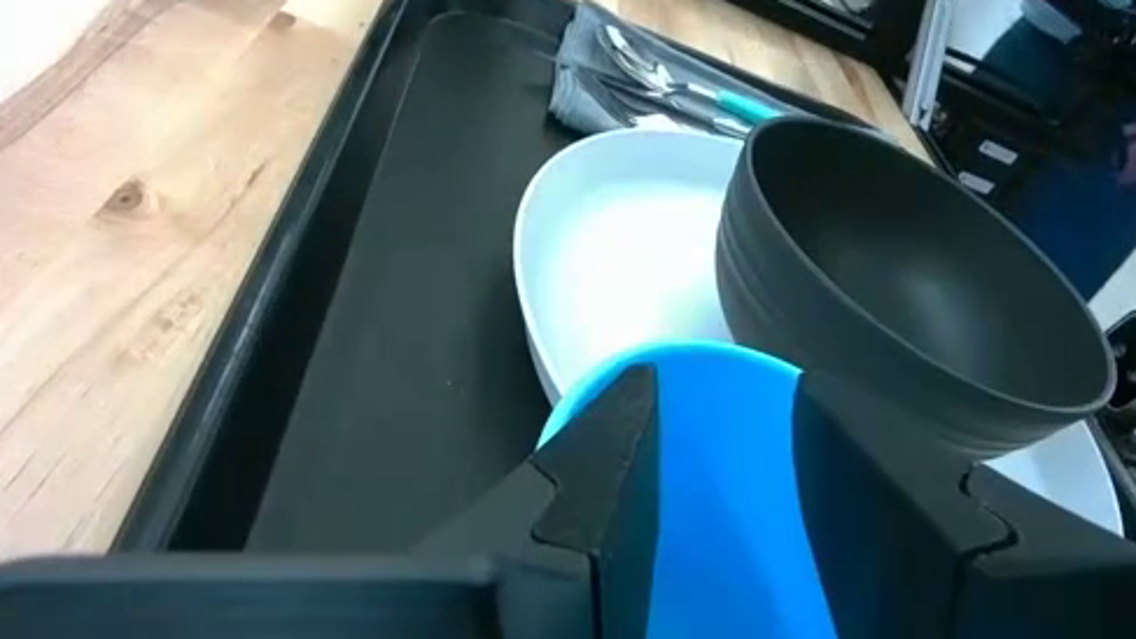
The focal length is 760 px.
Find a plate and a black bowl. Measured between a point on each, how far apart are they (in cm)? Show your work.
Plate: pixel (623, 197), depth: about 33.6 cm
Black bowl: pixel (882, 281), depth: about 32.0 cm
Gap in the image plane: about 11.6 cm
Depth gap = 33.6 - 32.0 = 1.6 cm
Distance = sqrt(gap in the image plane^2 + depth gap^2) = sqrt(11.6^2 + 1.6^2) = 11.7 cm
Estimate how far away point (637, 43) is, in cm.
45.6
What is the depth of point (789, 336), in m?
0.226
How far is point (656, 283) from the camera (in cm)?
30.5
